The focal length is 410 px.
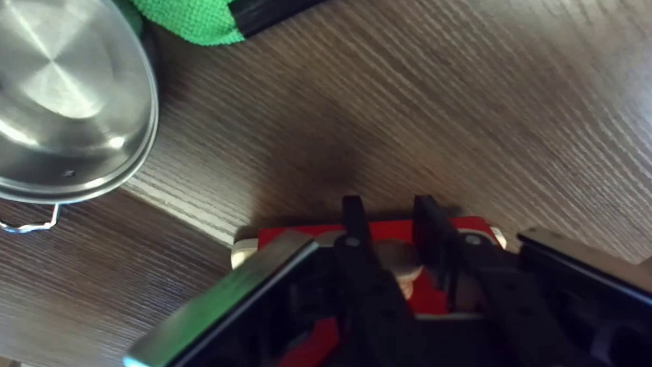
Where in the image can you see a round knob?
(397, 255)

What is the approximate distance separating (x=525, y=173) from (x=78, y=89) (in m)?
0.22

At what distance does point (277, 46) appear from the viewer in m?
0.17

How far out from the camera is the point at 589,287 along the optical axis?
10.4 centimetres

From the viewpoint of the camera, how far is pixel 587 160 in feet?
0.69

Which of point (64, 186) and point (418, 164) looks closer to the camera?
point (64, 186)

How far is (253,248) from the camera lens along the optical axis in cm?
20.7

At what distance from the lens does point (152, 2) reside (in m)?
0.15

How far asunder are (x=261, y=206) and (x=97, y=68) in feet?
0.32

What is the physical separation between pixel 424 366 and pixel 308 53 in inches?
5.38

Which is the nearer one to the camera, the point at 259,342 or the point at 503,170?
the point at 259,342

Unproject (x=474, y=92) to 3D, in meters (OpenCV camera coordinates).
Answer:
(0.068, -0.042, 0.187)

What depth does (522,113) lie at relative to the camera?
19.4cm

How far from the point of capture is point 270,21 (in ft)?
0.52

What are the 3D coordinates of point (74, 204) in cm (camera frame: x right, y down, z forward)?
(-12.8, 1.1, 20.7)

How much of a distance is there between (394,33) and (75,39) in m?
0.13

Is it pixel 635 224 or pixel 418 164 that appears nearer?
pixel 418 164

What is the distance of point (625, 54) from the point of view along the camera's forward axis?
18.2 cm
